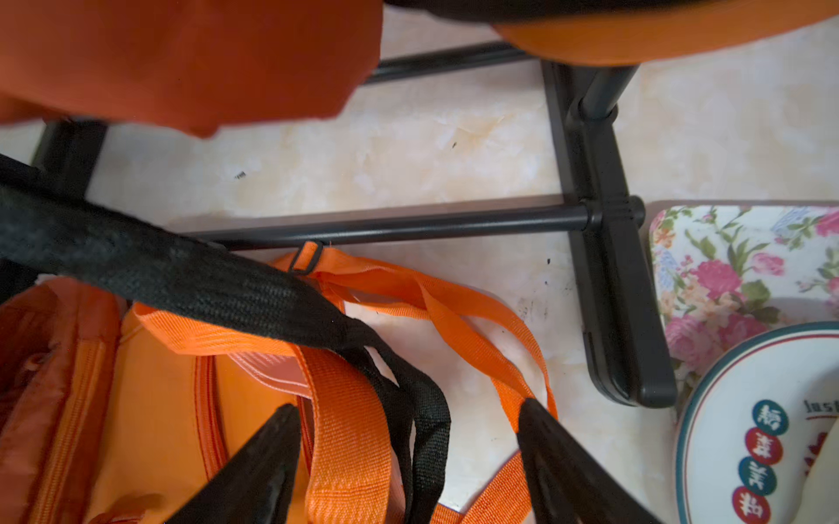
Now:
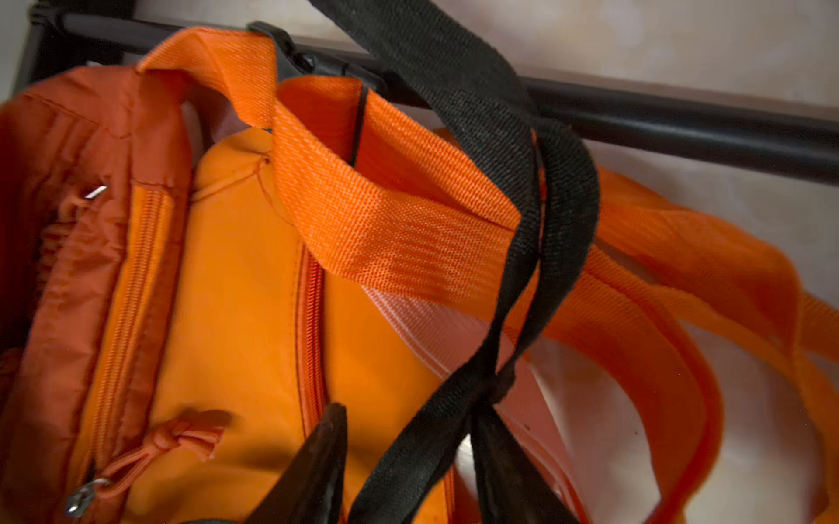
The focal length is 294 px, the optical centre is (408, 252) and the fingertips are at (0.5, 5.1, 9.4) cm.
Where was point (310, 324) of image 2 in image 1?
[206, 398]
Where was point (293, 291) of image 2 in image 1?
[192, 379]
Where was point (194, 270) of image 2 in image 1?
[120, 390]
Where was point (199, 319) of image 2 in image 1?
[124, 426]
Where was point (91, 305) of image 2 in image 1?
[38, 435]
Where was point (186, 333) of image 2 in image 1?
[114, 441]
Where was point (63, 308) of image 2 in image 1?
[14, 447]
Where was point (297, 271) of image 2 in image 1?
[194, 365]
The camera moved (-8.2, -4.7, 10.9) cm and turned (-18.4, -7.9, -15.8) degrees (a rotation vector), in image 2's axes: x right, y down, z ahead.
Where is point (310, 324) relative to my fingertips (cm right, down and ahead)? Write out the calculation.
Same point in image 1: (206, 398)
Lens distortion: small, but non-square pixels can throw off triangulation
Depth by eye ≈ 14.4 cm
Right of the camera ≈ -4.8 cm
Down from the camera ≈ 3.3 cm
From the fingertips = (right, down, depth) − fingertips = (-4.8, 3.3, 14.4) − (0.5, 5.1, 9.4) = (-5.3, -1.8, 5.0) cm
Between the fingers? no
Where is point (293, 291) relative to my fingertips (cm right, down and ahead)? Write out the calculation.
Same point in image 1: (192, 379)
Lens distortion: small, but non-square pixels can throw off triangulation
Depth by eye ≈ 14.3 cm
Right of the camera = (x − centre x) × depth / focal length = (293 − 408) × 14.3 / 294 = -5.6 cm
Down from the camera = (y − centre y) × depth / focal length = (291 − 252) × 14.3 / 294 = 1.9 cm
From the fingertips = (right, down, depth) − fingertips = (-5.6, 1.9, 14.3) − (0.5, 5.1, 9.4) = (-6.1, -3.2, 4.9) cm
Between the fingers? no
